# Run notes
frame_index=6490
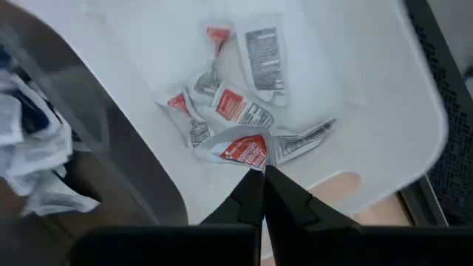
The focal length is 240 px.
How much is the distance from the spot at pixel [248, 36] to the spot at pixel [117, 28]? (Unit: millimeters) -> Looks like 91mm.
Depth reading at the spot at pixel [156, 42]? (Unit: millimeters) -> 168mm, roughly.
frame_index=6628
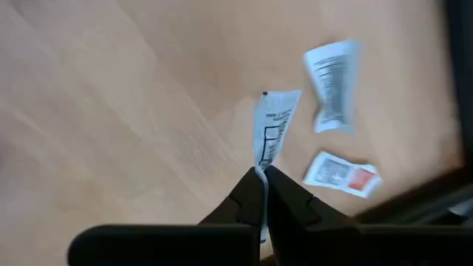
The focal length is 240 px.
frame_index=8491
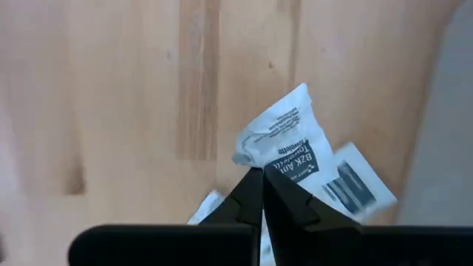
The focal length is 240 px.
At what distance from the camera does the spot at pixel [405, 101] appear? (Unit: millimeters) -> Close to 144mm.
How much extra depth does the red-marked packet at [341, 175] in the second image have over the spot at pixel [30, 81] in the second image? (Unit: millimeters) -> 49mm.
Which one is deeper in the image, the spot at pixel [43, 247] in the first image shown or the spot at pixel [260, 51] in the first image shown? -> The spot at pixel [43, 247] in the first image shown.
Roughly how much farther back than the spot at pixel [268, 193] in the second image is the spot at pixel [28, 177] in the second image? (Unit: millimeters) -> Depth difference is 85mm.
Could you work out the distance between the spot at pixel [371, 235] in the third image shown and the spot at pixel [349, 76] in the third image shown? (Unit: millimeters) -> Around 128mm.
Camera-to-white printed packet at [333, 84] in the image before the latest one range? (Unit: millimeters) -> It's roughly 155mm from the lens.
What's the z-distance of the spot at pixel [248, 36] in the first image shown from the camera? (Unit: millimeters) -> 167mm or so.
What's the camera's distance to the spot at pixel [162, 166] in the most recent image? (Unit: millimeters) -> About 159mm.
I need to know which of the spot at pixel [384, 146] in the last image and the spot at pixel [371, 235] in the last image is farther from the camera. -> Farther: the spot at pixel [384, 146] in the last image
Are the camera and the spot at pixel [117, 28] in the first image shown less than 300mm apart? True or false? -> True
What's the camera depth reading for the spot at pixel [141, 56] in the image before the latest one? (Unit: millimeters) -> It's roughly 139mm from the lens.
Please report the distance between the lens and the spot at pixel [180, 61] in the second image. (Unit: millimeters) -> The camera is 142mm from the spot at pixel [180, 61] in the second image.
